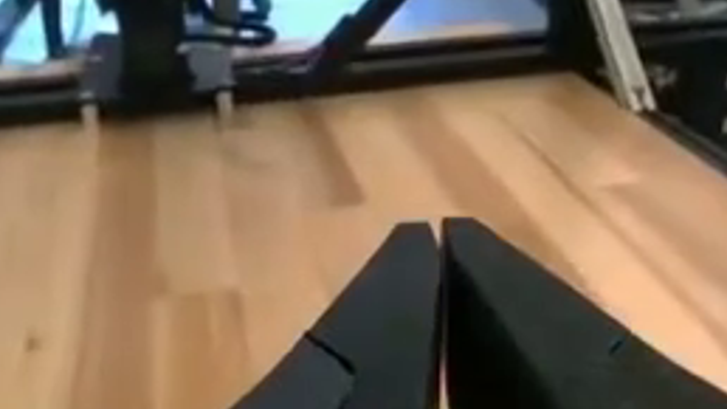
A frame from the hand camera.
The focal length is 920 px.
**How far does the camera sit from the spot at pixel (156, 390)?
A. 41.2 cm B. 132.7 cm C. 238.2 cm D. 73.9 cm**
A

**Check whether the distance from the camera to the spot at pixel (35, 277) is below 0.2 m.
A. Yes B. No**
B

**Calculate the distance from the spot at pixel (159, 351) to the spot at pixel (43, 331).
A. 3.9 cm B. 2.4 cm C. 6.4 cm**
C

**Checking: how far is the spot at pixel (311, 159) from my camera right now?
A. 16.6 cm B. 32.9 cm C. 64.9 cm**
C

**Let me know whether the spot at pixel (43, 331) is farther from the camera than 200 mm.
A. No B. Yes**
B

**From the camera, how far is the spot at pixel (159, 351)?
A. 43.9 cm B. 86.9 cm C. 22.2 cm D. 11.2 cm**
A

